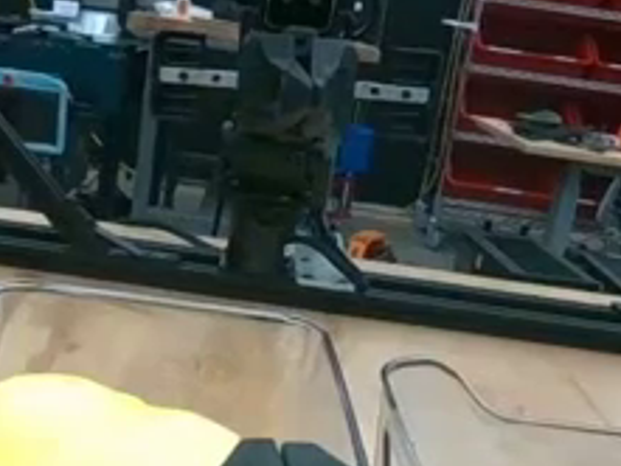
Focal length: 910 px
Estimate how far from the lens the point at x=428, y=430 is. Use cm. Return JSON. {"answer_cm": 56.4}
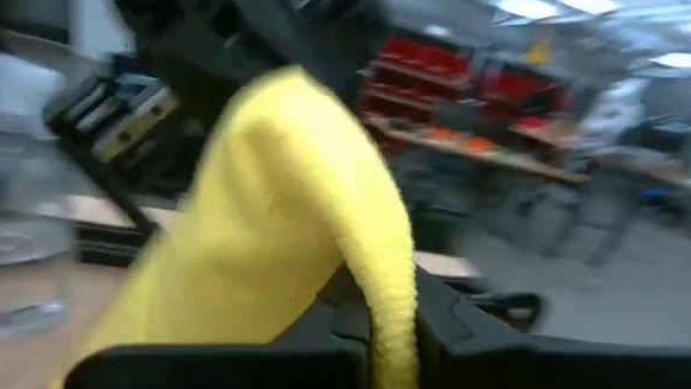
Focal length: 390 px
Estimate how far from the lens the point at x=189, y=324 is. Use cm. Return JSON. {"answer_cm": 12.0}
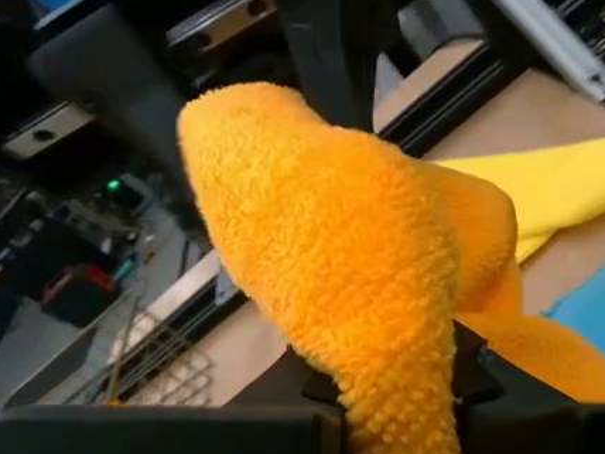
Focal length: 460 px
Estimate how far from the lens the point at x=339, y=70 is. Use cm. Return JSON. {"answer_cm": 11.3}
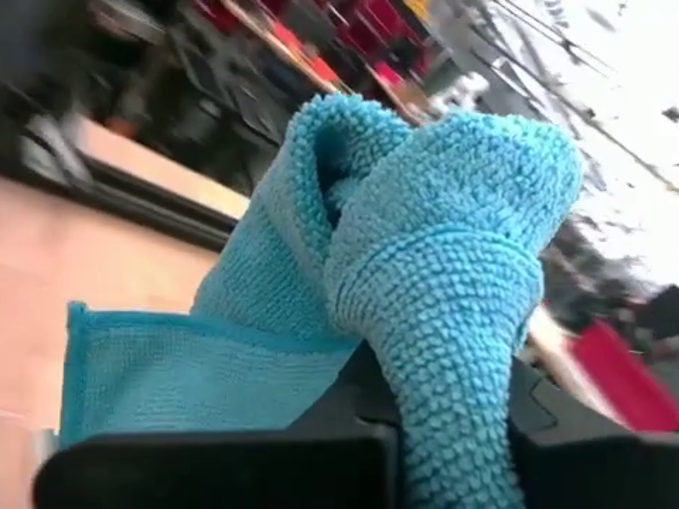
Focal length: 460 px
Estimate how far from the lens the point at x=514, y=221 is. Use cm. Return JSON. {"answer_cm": 8.8}
